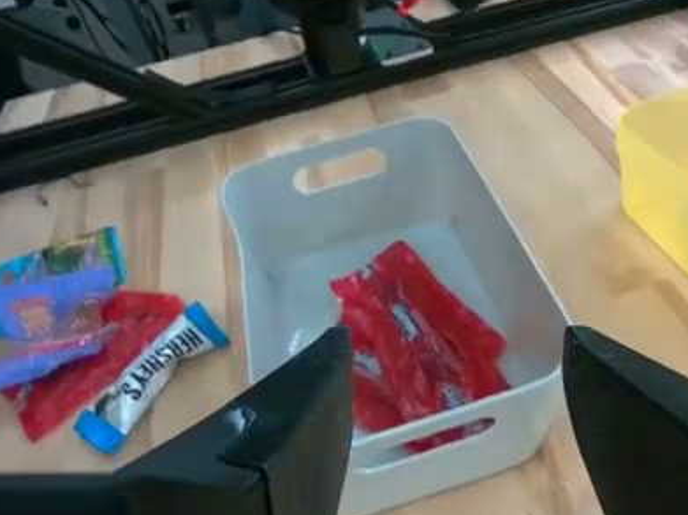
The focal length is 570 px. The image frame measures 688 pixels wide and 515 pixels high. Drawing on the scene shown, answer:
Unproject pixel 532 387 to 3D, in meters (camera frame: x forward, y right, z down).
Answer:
(0.200, 0.068, 0.047)

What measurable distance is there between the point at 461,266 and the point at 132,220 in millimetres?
268

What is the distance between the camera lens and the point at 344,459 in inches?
3.62

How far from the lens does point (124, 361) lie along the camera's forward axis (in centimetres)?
35.9

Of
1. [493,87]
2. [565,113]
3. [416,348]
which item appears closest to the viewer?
[416,348]

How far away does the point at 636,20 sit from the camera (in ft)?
1.724

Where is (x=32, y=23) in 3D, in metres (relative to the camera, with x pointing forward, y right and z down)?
(0.473, -0.238, -0.181)

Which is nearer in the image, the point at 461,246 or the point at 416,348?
the point at 416,348

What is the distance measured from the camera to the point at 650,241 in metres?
0.335

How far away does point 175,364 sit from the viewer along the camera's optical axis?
346 millimetres

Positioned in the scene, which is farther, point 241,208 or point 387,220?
point 387,220

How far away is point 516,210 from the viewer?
383 millimetres

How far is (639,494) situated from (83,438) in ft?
1.038

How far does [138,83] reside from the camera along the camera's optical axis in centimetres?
50.6

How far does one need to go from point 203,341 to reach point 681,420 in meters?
0.311

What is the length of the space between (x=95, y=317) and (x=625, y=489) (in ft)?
1.197

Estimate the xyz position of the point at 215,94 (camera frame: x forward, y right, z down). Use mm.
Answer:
(539, -114, -149)

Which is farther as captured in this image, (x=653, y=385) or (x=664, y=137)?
(x=664, y=137)

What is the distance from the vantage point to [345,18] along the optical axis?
49.5 cm

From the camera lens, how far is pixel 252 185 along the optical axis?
34.7 cm

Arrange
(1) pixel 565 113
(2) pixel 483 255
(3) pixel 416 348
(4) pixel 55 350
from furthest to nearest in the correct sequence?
1. (1) pixel 565 113
2. (4) pixel 55 350
3. (2) pixel 483 255
4. (3) pixel 416 348

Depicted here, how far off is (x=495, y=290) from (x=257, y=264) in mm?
141

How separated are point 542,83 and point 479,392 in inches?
12.68
